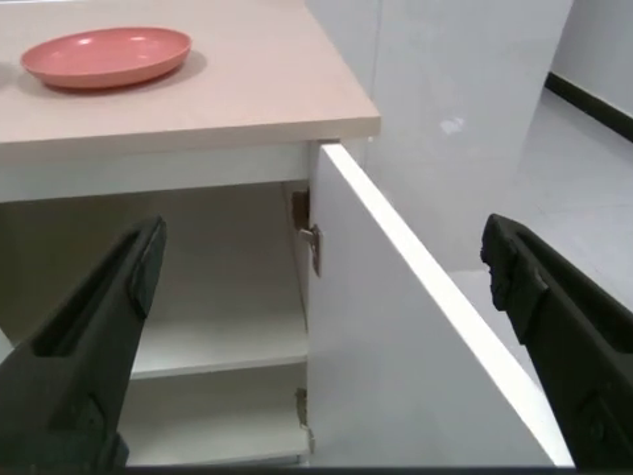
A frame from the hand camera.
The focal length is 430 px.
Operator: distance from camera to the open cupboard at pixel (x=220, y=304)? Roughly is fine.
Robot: The open cupboard at pixel (x=220, y=304) sits about 65 cm away.
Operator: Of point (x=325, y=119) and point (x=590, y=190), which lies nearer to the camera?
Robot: Looks like point (x=325, y=119).
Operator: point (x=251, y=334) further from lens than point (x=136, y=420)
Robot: No.
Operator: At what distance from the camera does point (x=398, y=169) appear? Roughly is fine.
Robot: I'd estimate 112 cm.
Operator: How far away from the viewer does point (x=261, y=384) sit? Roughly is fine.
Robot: Approximately 84 cm.
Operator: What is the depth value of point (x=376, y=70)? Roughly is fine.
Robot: Around 94 cm.
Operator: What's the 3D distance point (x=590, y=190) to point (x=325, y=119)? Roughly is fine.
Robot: The distance is about 157 cm.
